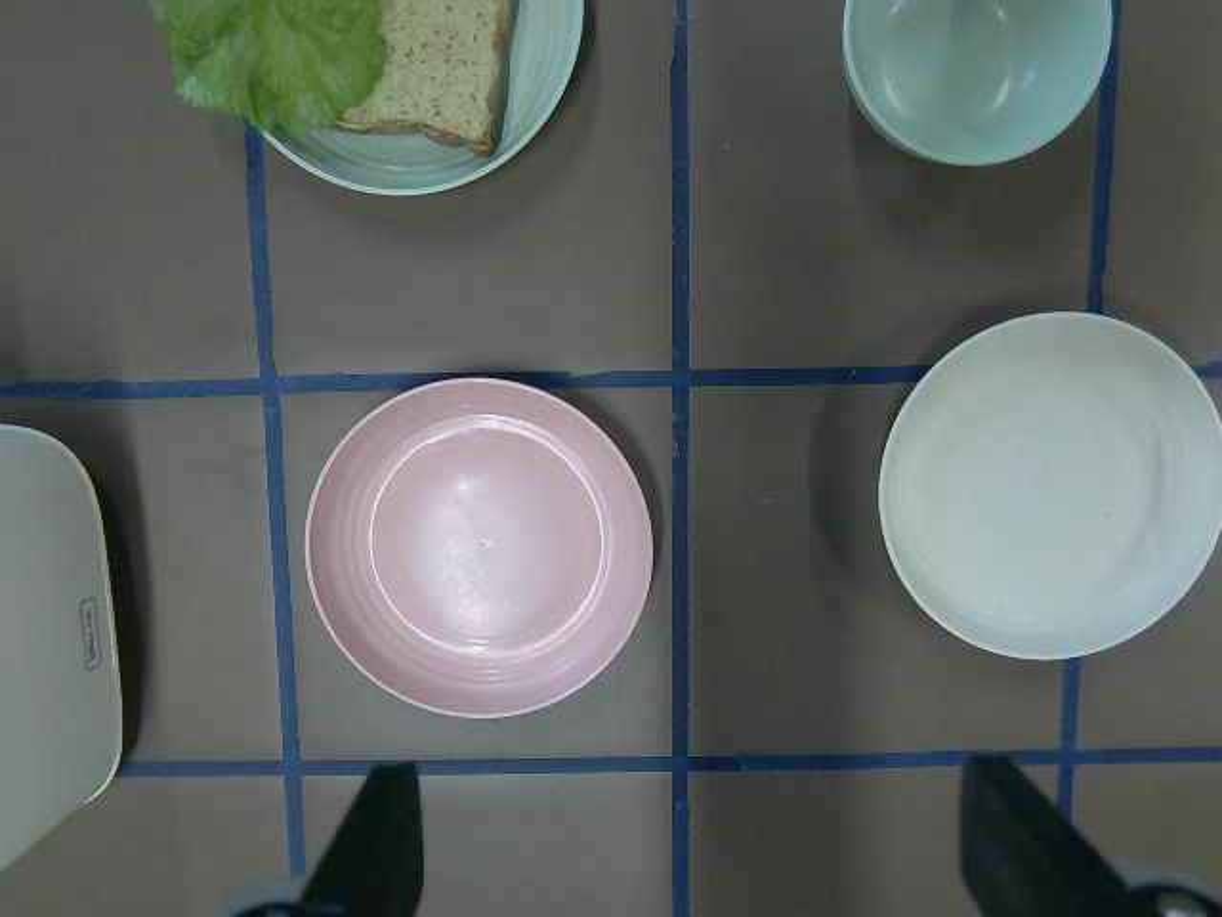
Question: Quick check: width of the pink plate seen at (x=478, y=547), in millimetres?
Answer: 208 millimetres

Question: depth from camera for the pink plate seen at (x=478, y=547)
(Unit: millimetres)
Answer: 539 millimetres

